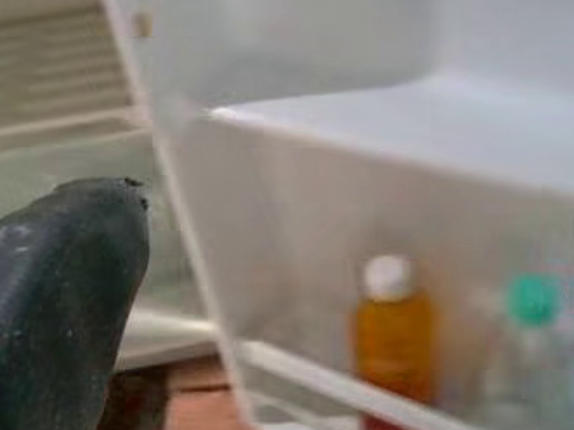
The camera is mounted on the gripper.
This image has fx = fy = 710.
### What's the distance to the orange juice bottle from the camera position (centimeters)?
52.4

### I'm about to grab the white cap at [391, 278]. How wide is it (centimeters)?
3.6

